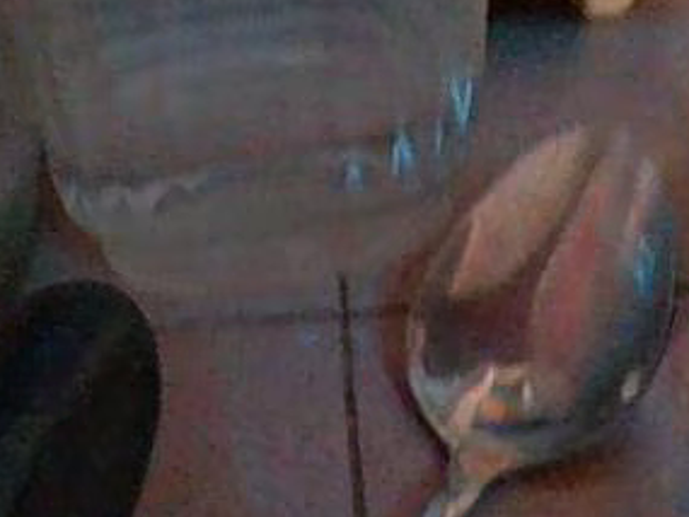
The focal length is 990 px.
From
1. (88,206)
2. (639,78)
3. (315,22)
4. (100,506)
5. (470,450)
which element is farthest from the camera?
(639,78)

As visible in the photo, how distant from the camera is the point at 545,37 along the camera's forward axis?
0.25m

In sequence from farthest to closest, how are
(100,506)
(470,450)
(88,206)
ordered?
1. (88,206)
2. (470,450)
3. (100,506)

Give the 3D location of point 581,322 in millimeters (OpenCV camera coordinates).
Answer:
(39, 11, 159)

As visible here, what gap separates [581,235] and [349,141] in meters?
0.05

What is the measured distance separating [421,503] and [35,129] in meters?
0.09

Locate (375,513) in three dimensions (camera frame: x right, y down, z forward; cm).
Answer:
(0.5, 3.8, 14.3)

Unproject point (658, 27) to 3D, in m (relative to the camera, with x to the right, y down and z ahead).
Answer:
(0.082, -0.060, 0.257)

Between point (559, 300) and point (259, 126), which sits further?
point (259, 126)

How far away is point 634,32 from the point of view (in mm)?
255

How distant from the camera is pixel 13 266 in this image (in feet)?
0.54

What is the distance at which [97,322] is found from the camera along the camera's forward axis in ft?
0.30

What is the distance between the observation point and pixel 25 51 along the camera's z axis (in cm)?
16.9

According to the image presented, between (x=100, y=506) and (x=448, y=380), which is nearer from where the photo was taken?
(x=100, y=506)

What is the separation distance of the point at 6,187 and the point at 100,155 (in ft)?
0.07

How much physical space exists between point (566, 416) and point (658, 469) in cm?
1.6

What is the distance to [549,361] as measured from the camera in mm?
156

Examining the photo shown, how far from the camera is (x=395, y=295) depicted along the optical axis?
18.3 centimetres

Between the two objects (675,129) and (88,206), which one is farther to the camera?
(675,129)

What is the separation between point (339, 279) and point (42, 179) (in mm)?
57

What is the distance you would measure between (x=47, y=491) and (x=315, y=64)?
0.445ft

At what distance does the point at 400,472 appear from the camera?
14.9 centimetres

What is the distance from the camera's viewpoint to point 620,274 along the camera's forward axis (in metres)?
0.16
